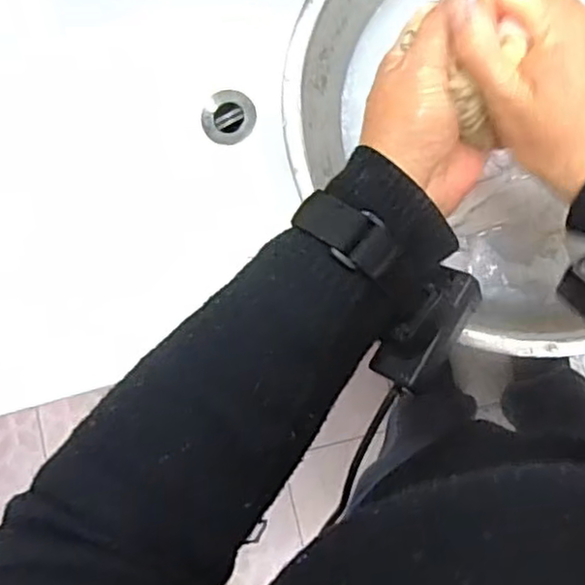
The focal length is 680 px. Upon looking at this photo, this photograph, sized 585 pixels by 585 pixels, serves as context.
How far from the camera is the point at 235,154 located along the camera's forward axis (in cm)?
75.3

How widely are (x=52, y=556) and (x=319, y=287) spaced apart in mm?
141

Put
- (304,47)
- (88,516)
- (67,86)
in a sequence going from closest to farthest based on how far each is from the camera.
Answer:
(88,516) → (304,47) → (67,86)

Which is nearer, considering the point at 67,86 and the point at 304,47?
the point at 304,47

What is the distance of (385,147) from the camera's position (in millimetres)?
326

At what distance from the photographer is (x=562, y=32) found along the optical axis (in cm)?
28.1

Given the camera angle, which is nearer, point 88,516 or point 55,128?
point 88,516

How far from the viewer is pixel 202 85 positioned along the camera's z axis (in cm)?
74.2

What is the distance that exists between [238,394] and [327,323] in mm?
48

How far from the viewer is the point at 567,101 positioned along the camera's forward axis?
11.27 inches

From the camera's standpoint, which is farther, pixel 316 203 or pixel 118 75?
pixel 118 75

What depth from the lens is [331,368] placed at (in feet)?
1.04

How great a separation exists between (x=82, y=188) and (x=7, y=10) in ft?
0.62

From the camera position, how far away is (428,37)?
0.33 meters

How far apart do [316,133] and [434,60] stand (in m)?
0.19

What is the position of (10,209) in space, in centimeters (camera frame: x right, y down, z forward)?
(-28.6, -9.0, 75.3)

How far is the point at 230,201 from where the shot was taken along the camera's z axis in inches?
30.38

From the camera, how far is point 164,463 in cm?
28.2

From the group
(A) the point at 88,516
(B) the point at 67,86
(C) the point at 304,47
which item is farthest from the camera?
(B) the point at 67,86

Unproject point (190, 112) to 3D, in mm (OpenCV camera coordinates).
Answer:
(-108, -198, 750)

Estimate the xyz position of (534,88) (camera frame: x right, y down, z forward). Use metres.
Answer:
(0.111, -0.093, 0.290)

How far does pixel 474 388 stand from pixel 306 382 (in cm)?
107.4
